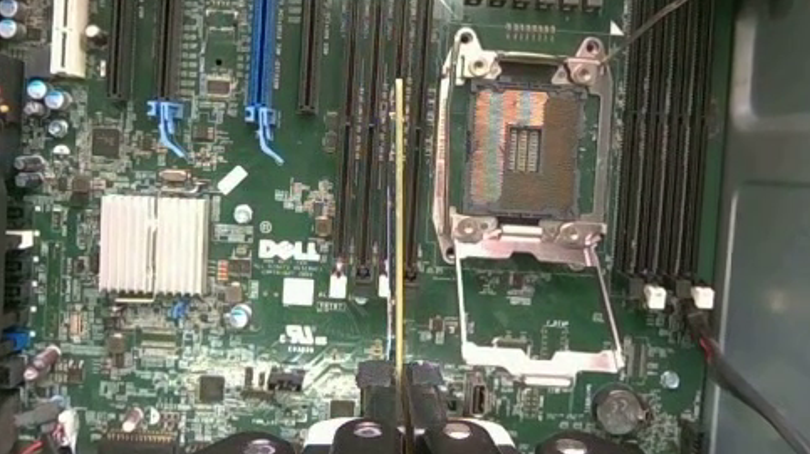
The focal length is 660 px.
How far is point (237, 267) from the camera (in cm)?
29.1
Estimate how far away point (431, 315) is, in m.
0.294
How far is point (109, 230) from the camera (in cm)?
28.3
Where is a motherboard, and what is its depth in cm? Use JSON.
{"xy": [341, 129], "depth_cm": 28.9}
